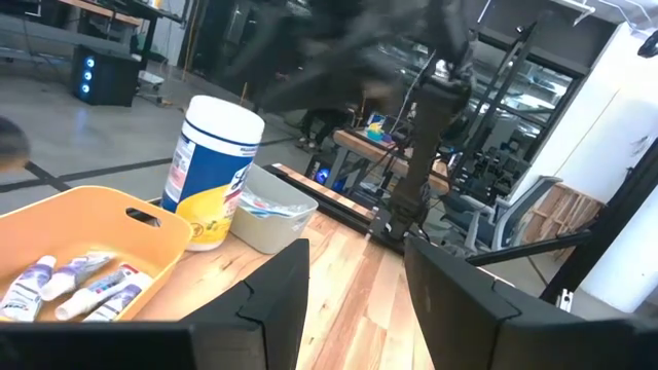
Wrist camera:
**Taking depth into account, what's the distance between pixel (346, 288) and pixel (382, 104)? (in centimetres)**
38.6 cm

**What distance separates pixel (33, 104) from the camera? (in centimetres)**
259.5 cm

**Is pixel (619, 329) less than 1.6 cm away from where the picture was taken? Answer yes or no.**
no

